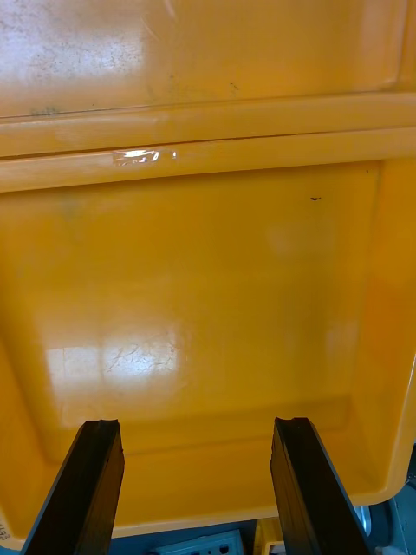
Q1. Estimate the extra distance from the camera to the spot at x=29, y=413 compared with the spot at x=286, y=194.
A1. Roughly 5.8 cm.

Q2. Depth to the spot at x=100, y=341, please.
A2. 28.2 cm from the camera.

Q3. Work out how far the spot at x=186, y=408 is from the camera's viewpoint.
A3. About 31.8 cm.

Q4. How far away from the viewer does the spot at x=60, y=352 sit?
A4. Somewhere near 28.4 cm.

